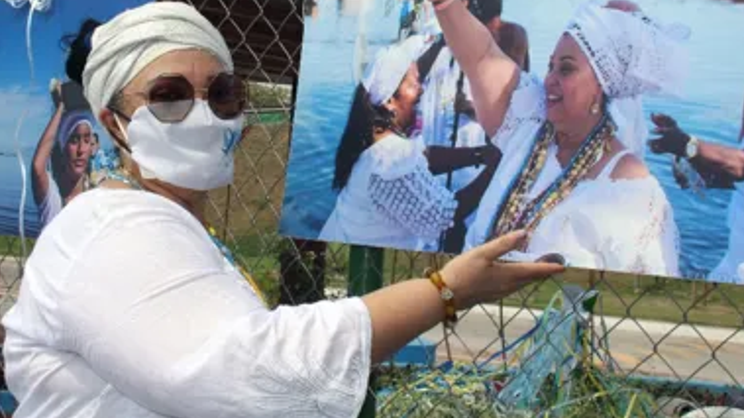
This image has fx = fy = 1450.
The camera sees the beaded necklace at (209, 230) at a depth of 2.0 m.
